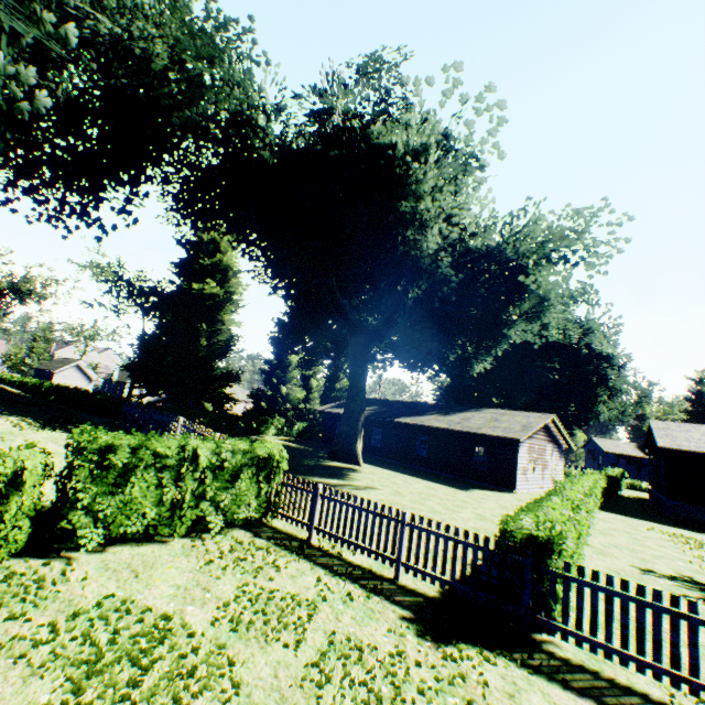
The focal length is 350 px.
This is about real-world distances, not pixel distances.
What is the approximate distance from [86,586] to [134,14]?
29723 millimetres

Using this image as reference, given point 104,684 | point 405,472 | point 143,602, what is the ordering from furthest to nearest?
point 405,472, point 143,602, point 104,684

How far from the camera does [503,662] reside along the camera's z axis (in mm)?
5270

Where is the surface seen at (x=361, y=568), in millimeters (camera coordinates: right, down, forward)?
(207, 4790, 7801)

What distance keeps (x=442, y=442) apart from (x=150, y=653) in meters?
25.5

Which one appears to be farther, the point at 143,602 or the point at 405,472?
the point at 405,472

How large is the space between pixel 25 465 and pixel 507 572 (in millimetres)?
8694

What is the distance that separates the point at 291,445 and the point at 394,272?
1974 centimetres

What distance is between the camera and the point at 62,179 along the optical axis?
19578mm

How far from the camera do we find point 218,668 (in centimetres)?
427

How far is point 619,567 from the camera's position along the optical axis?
10.8 metres

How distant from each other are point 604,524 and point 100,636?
2070 cm

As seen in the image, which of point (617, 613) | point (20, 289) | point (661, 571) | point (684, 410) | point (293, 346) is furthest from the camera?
point (684, 410)

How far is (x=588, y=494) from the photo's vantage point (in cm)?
1345

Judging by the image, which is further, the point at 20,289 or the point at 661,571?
the point at 20,289

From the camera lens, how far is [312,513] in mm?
9141

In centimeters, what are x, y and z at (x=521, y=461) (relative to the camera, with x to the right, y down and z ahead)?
(1151, 739, 2400)

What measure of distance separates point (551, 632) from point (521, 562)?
107cm

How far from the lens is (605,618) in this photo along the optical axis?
5.60 metres

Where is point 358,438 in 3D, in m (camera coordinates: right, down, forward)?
(0.45, 6.39, 26.05)

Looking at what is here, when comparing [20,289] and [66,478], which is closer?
[66,478]

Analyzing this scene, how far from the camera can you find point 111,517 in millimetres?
6719

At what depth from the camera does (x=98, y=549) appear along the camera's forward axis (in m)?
6.83
